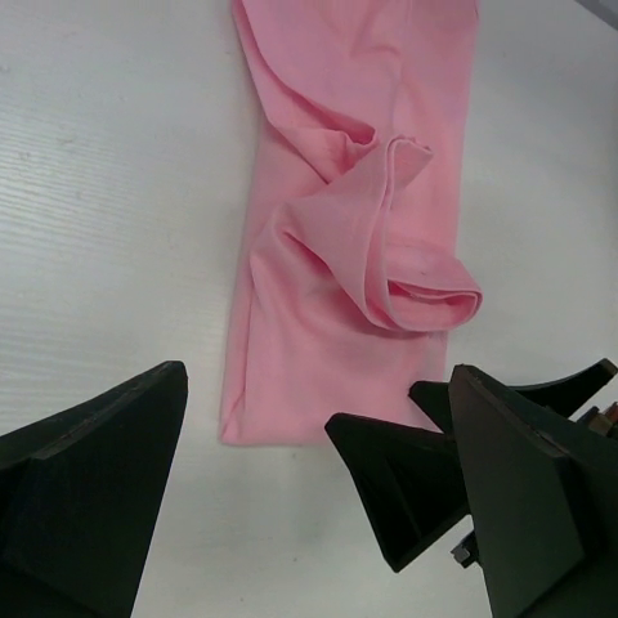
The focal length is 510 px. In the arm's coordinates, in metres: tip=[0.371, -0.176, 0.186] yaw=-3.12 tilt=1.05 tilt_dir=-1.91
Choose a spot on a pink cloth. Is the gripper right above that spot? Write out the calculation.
Pink cloth: pixel (353, 283)
Spot straight below the gripper: (174, 361)
Gap right in the picture ≈ 0.078 m
Gap up in the picture ≈ 0.043 m
Picture right, in the arm's axes = (cos(yaw), sin(yaw)) = (cos(-3.12), sin(-3.12)) = (-1.000, -0.022)
Picture up, in the arm's axes = (-sin(yaw), cos(yaw)) = (0.022, -1.000)
Move = gap right × picture right + gap up × picture up = 0.078 × (-1.000, -0.022) + 0.043 × (0.022, -1.000) = (-0.077, -0.045) m
Goal = tip + move = (0.371, -0.176) + (-0.077, -0.045) = (0.294, -0.221) m
Length of the move = √((-0.077)² + (-0.045)²) = 0.089 m
Lined up (within 0.02 m)? 0.089 ≥ 0.02, so no
